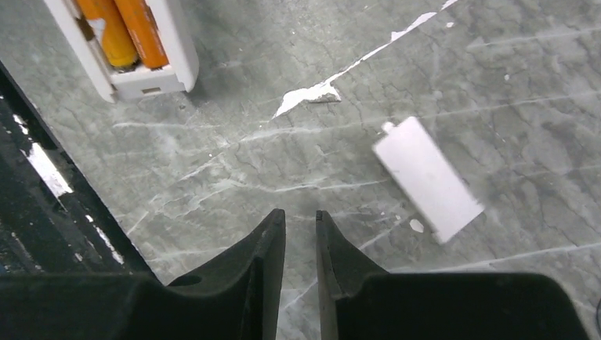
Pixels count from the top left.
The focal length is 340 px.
Estimate the distance between the camera and the spot at column 403, row 9. (Unit: inches) Just the number. -> 6.1
Checking: how far is the spot at column 577, row 204 from the spot at column 539, row 93 in inches? Just the number. -> 2.3
I need the actual distance from the spot at column 403, row 9 to the spot at column 357, row 134, not the on-screen one. (Unit: inches) Just the number. -> 2.4
Depth reading at the spot at column 577, row 204 in inches? Just the number. -> 6.4
What distance separates the spot at column 74, row 85 from the camera in inches? Just the number. -> 6.8
depth from camera for the spot at column 511, row 66
(Unit: inches) Just the number. -> 6.1
